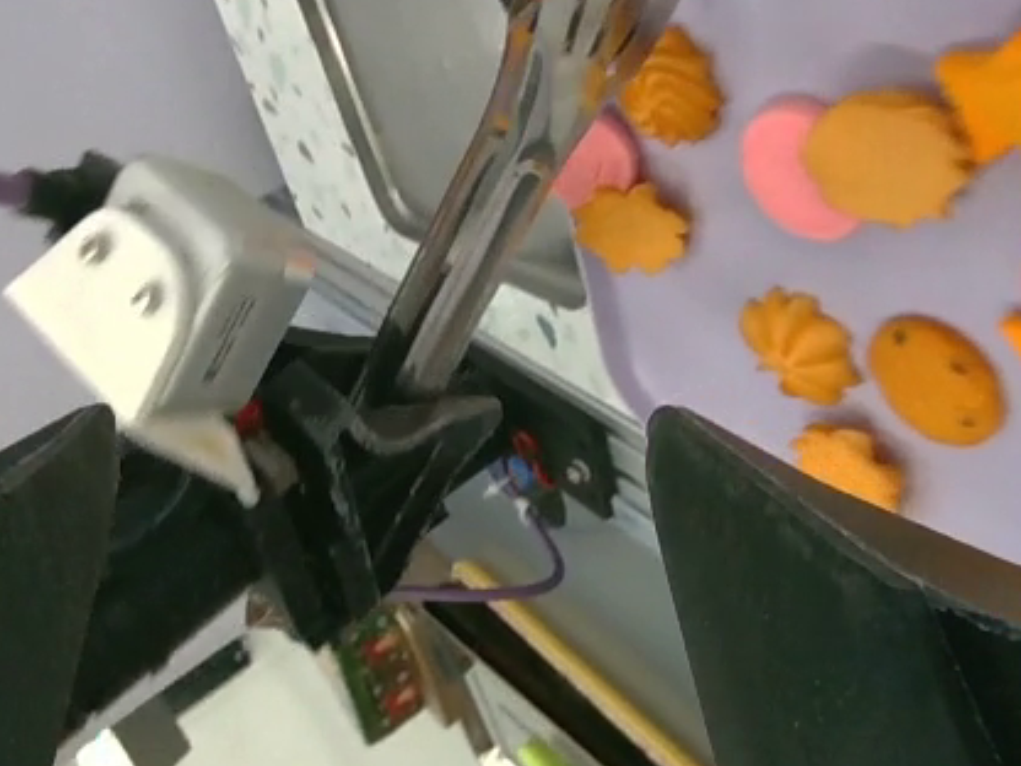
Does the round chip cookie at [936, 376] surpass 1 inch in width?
Yes.
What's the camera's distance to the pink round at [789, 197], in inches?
Around 11.5 inches.
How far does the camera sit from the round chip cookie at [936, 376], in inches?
Around 11.0 inches.
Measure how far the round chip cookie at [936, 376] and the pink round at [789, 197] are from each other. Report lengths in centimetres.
Around 6.7 centimetres.
